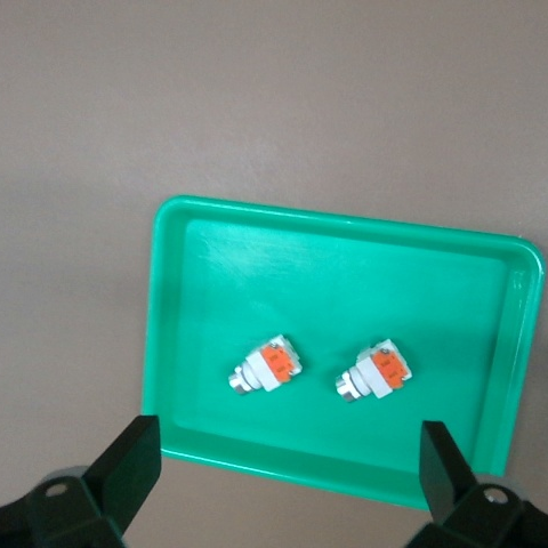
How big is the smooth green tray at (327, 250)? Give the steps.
Actual size: about 34.0 cm
Opposite edges: (146, 333), (524, 379)
Apparent size = sqrt((524 - 146)^2 + (379 - 333)^2) = 381 px
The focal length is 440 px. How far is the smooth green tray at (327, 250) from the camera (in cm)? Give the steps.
Depth = focal length * actual size / apparent size = 440 * 34.0 / 381 = 39.3 cm
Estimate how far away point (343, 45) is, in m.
0.376
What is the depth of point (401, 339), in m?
0.406
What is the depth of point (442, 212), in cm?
38.5
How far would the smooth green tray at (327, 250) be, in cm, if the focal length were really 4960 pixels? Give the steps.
Depth = focal length * actual size / apparent size = 4960 * 34.0 / 381 = 442.6 cm
